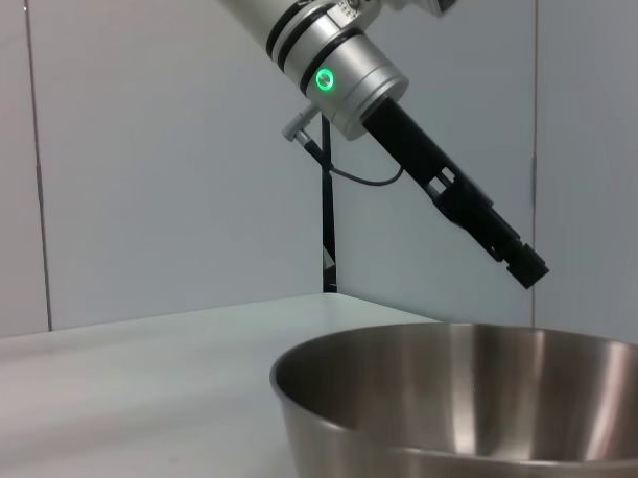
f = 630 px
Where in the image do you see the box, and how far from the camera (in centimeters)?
I'd need a view that shows the box, and this one doesn't.
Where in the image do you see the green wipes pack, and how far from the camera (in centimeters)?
I don't see the green wipes pack anywhere in the frame.
Is there a bowl in view?
yep
